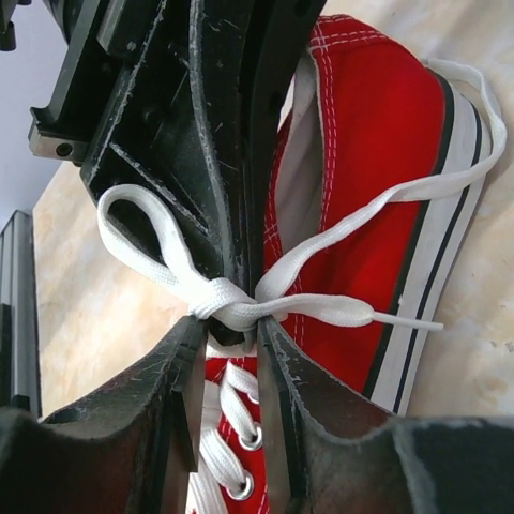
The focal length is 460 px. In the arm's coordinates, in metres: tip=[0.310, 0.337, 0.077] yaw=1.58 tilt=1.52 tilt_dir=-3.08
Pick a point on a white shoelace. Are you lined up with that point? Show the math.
White shoelace: pixel (215, 299)
Where the gripper would land, going straight down: (227, 323)
Offset right in the picture ≈ 0.011 m, ignoring height (the point only appears left of the landing spot because of the viewpoint)
Offset up in the picture ≈ -0.002 m
Picture right, in the arm's axes = (cos(yaw), sin(yaw)) = (cos(1.58), sin(1.58)) = (-0.009, 1.000)
Picture up, in the arm's axes = (-sin(yaw), cos(yaw)) = (-1.000, -0.009)
Move = offset right × picture right + offset up × picture up = 0.011 × (-0.009, 1.000) + (-0.002) × (-1.000, -0.009) = (0.002, 0.011) m
New position = tip + move = (0.310, 0.337) + (0.002, 0.011) = (0.312, 0.348) m
Distance to move = √(0.002² + 0.011²) = 0.011 m
Lined up (within 0.02 m)? 0.011 < 0.02, so yes
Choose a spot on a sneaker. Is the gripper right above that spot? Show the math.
Sneaker: pixel (382, 129)
Where the gripper would land, going straight down: (227, 323)
Offset right in the picture ≈ 0.060 m
Offset up in the picture ≈ 0.061 m
Picture right, in the arm's axes = (cos(yaw), sin(yaw)) = (cos(1.58), sin(1.58)) = (-0.009, 1.000)
Picture up, in the arm's axes = (-sin(yaw), cos(yaw)) = (-1.000, -0.009)
Move = offset right × picture right + offset up × picture up = 0.060 × (-0.009, 1.000) + 0.061 × (-1.000, -0.009) = (-0.062, 0.059) m
New position = tip + move = (0.310, 0.337) + (-0.062, 0.059) = (0.248, 0.396) m
Distance to move = √((-0.062)² + 0.059²) = 0.086 m
Lined up (within 0.02 m)? 0.086 ≥ 0.02, so no
